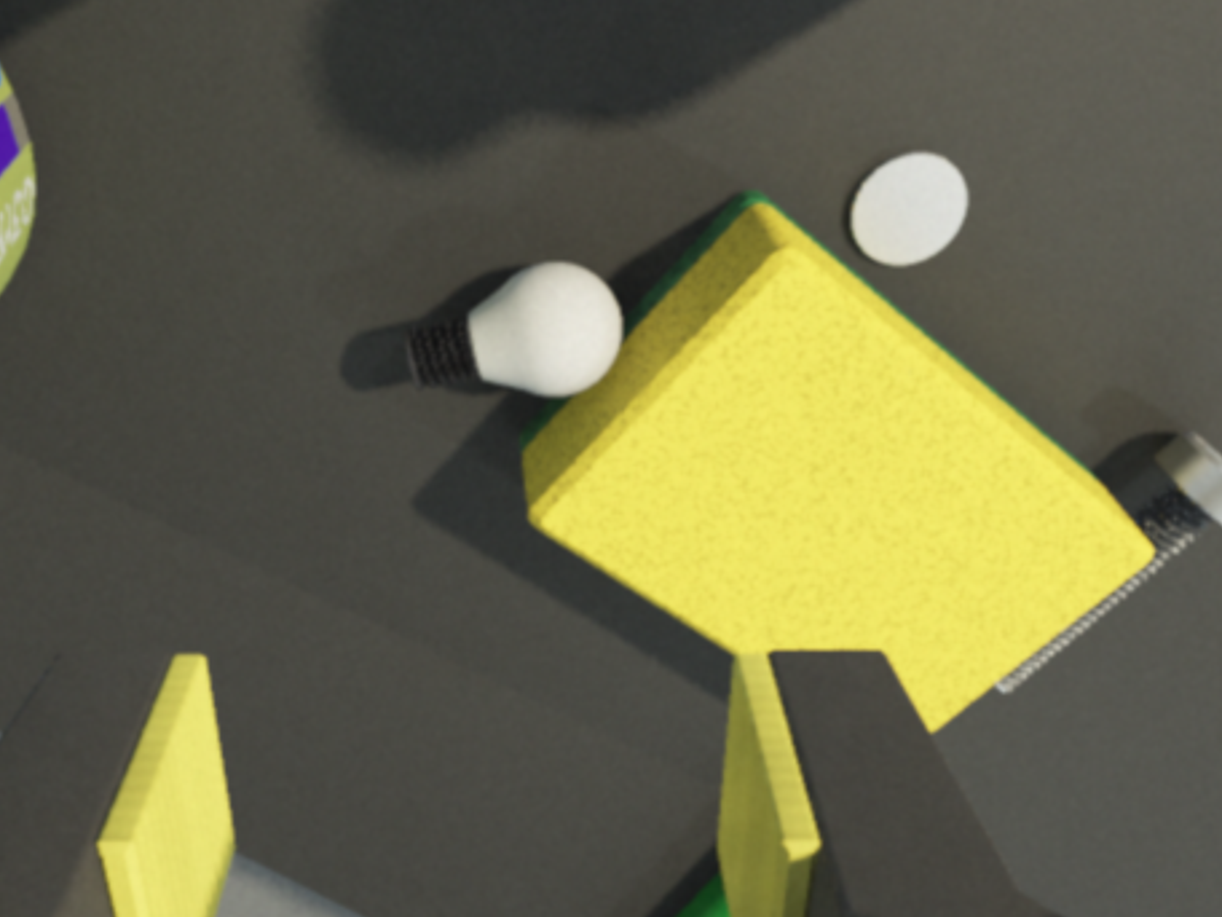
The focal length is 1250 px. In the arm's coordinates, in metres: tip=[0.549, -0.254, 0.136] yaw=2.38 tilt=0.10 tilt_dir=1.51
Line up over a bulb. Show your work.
Bulb: at (526, 336)
Where the gripper would land: (445, 146)
Error right in the image ≈ 0.013 m
Error up in the image ≈ -0.026 m
Image right, in the arm's axes = (cos(yaw), sin(yaw)) = (cos(2.38), sin(2.38)) = (-0.724, 0.690)
Image up, in the arm's axes = (-sin(yaw), cos(yaw)) = (-0.690, -0.724)
Move = error right × image right + error up × image up = 0.013 × (-0.724, 0.690) + (-0.026) × (-0.690, -0.724) = (0.009, 0.028) m
New position = tip + move = (0.549, -0.254) + (0.009, 0.028) = (0.558, -0.226) m
Distance to move = √(0.009² + 0.028²) = 0.029 m
Lined up to begin with (within 0.02 m)? 0.029 ≥ 0.02, so no
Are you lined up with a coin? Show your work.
Coin: at (907, 207)
Where the gripper would land: (445, 146)
Error right in the image ≈ 0.082 m
Error up in the image ≈ -0.013 m
Image right, in the arm's axes = (cos(yaw), sin(yaw)) = (cos(2.38), sin(2.38)) = (-0.724, 0.690)
Image up, in the arm's axes = (-sin(yaw), cos(yaw)) = (-0.690, -0.724)
Move = error right × image right + error up × image up = 0.082 × (-0.724, 0.690) + (-0.013) × (-0.690, -0.724) = (-0.050, 0.066) m
New position = tip + move = (0.549, -0.254) + (-0.050, 0.066) = (0.499, -0.188) m
Distance to move = √((-0.050)² + 0.066²) = 0.083 m
Lined up (within 0.02 m)? 0.083 ≥ 0.02, so no
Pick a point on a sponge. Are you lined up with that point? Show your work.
Sponge: at (821, 473)
Where the gripper would land: (445, 146)
Error right in the image ≈ 0.065 m
Error up in the image ≈ -0.050 m
Image right, in the arm's axes = (cos(yaw), sin(yaw)) = (cos(2.38), sin(2.38)) = (-0.724, 0.690)
Image up, in the arm's axes = (-sin(yaw), cos(yaw)) = (-0.690, -0.724)
Move = error right × image right + error up × image up = 0.065 × (-0.724, 0.690) + (-0.050) × (-0.690, -0.724) = (-0.013, 0.081) m
New position = tip + move = (0.549, -0.254) + (-0.013, 0.081) = (0.536, -0.173) m
Distance to move = √((-0.013)² + 0.081²) = 0.082 m
Lined up (within 0.02 m)? 0.082 ≥ 0.02, so no
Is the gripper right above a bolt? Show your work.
Bolt: at (1169, 526)
Where the gripper would land: (445, 146)
Error right in the image ≈ 0.142 m
Error up in the image ≈ -0.077 m
Image right, in the arm's axes = (cos(yaw), sin(yaw)) = (cos(2.38), sin(2.38)) = (-0.724, 0.690)
Image up, in the arm's axes = (-sin(yaw), cos(yaw)) = (-0.690, -0.724)
Move = error right × image right + error up × image up = 0.142 × (-0.724, 0.690) + (-0.077) × (-0.690, -0.724) = (-0.050, 0.154) m
New position = tip + move = (0.549, -0.254) + (-0.050, 0.154) = (0.499, -0.100) m
Distance to move = √((-0.050)² + 0.154²) = 0.162 m
Lined up (within 0.02 m)? 0.162 ≥ 0.02, so no
